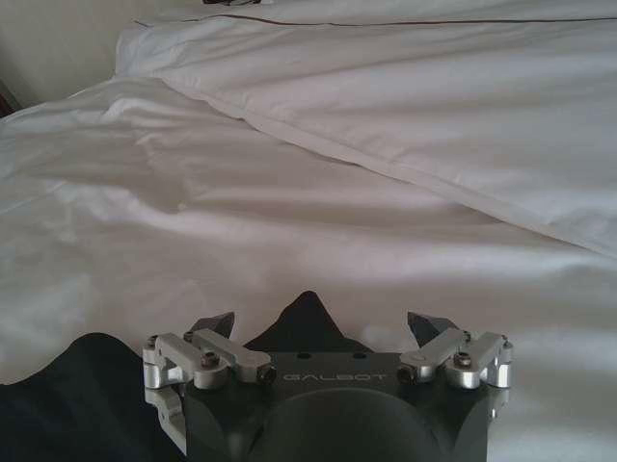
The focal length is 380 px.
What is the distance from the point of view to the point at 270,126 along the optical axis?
50.9 cm

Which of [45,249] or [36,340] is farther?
[45,249]

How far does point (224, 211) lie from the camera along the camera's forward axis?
0.400 meters

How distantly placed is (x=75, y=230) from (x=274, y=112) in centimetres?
29.4

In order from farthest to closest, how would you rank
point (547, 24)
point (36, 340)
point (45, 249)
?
point (45, 249) > point (36, 340) > point (547, 24)

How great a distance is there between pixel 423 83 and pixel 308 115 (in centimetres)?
13.9

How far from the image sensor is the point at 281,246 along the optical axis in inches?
13.68

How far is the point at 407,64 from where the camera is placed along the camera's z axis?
351mm

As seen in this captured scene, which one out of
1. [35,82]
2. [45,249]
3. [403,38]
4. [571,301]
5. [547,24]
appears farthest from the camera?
[35,82]

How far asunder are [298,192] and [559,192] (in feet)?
0.745

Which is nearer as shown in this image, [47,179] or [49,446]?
[49,446]

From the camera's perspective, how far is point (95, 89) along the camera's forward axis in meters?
1.162

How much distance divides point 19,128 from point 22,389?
0.961m

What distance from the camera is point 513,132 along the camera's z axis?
0.885ft

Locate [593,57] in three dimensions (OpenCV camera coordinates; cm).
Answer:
(20.2, -12.4, 26.2)

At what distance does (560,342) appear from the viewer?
0.672 feet

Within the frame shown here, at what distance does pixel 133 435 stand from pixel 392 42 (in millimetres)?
417

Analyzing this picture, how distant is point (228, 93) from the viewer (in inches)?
22.34

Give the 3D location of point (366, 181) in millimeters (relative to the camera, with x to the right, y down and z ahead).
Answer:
(61, -51, 371)

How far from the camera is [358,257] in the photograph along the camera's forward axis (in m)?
0.305

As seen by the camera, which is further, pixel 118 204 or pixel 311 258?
pixel 118 204

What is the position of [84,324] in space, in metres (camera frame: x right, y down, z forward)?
(-0.208, 0.086, 0.355)

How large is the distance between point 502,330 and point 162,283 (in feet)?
0.977
